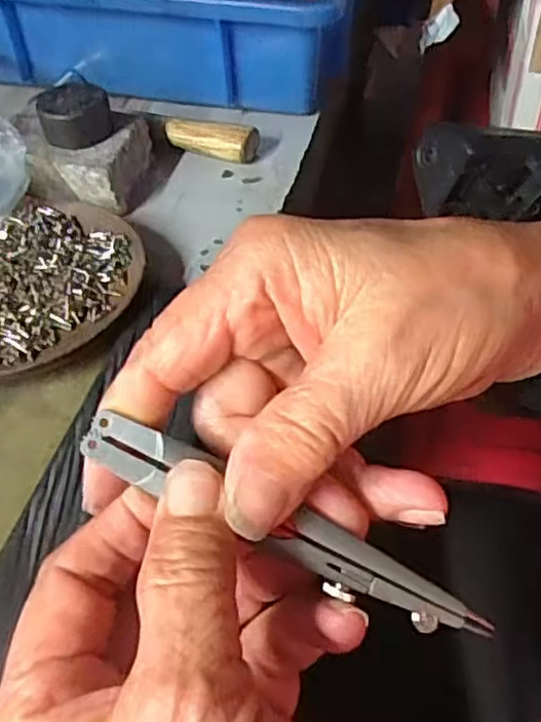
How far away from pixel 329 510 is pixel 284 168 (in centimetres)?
25.9

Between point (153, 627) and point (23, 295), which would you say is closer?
point (153, 627)

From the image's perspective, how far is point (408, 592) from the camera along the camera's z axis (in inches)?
6.80

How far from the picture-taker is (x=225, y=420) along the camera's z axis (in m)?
0.19

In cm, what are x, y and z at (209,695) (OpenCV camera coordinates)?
(-1.1, 6.1, 13.1)

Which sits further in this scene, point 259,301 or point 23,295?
point 23,295

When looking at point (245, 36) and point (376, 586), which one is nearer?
point (376, 586)

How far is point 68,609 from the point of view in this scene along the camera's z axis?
160mm

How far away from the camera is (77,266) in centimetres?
31.4

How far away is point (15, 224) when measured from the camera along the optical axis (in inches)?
12.97

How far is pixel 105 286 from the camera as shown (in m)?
0.31

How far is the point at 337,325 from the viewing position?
0.568ft

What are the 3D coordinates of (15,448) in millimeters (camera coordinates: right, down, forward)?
(-99, 34, 268)

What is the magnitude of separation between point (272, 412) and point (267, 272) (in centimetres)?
3.5

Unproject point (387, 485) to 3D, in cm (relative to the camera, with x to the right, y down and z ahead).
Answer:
(3.1, 3.3, 18.6)

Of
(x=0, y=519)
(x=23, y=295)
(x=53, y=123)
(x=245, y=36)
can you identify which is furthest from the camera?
(x=245, y=36)

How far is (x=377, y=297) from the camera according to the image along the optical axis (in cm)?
17.0

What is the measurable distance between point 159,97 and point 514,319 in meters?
0.35

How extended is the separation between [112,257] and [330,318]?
17.6cm

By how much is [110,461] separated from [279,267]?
0.216ft

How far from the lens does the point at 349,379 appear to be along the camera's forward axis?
16.7cm

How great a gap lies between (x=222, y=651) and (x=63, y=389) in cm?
16.9

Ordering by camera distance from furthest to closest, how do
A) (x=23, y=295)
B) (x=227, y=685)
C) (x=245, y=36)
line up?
(x=245, y=36) > (x=23, y=295) > (x=227, y=685)
